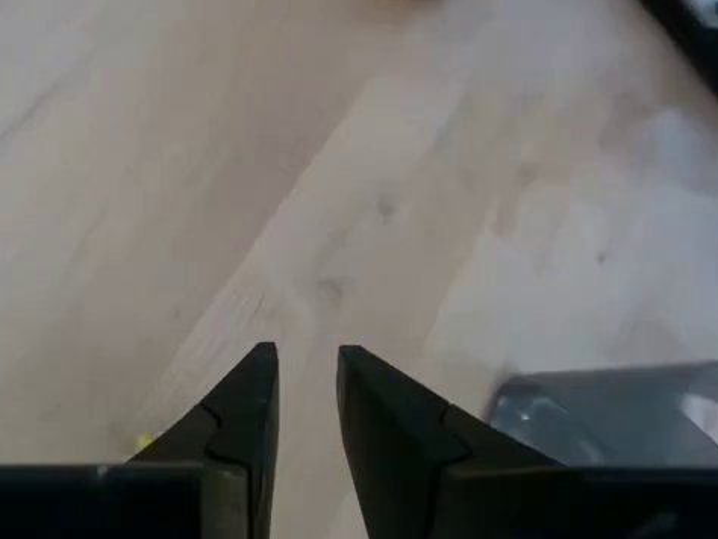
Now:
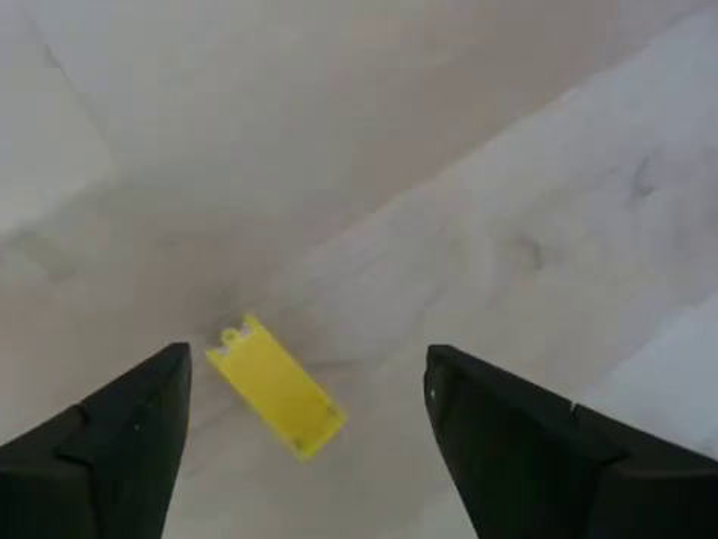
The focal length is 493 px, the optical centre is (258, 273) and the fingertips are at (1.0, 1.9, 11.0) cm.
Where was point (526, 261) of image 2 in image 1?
[331, 295]
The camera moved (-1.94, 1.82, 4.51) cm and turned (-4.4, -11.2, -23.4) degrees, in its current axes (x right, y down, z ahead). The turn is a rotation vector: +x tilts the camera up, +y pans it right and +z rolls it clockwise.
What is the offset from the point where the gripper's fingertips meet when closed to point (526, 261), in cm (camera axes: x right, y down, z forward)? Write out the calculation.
In image 1: (331, 295)
Lens distortion: small
With the camera's turn undone = (331, 295) rotated by (4.4, 11.2, 23.4) degrees = (423, 307)
Parallax in x = 423 - 526 = -103 px
Pixels from centre = 423 - 258 = 165 px
Depth = (focal length × move right - pixels from centre × move ahead) / parallax = (493 × (-1.94) - 165 × 4.51) / (-103) = (-956.42 - 744.15) / (-103) = -1700.57 / (-103) = 16.5 cm
Right of the camera = (x - centre x) × depth / focal length = (526 - 258) × 16.5 / 493 = 9.0 cm
Down from the camera = (y - centre y) × depth / focal length = (261 - 273) × 16.5 / 493 = -0.4 cm
Offset = (right, down, depth) - fingertips = (9.0, -0.4, 16.5) - (1.0, 1.9, 11.0) = (8.0, -2.3, 5.5) cm
Would the fingertips close on that exact spot? no
